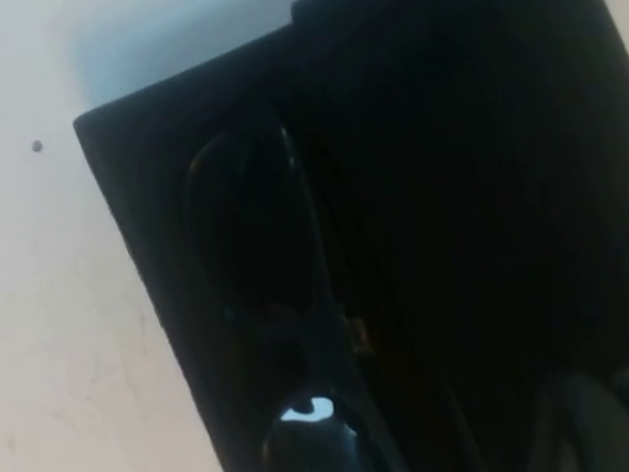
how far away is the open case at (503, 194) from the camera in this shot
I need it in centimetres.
22.8 cm.
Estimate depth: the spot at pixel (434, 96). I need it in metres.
0.231 m from the camera.
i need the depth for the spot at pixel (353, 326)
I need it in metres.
0.239 m, roughly.
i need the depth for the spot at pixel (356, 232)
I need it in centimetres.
It's about 24.2 cm away.
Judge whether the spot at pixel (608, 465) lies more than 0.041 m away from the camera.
yes
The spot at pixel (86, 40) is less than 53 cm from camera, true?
yes
